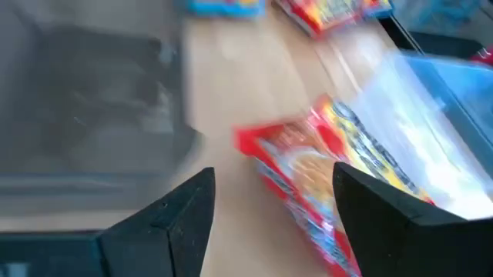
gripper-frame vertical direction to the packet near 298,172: down
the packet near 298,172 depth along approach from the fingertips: 6.1cm
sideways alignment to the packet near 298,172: right by 2.5cm
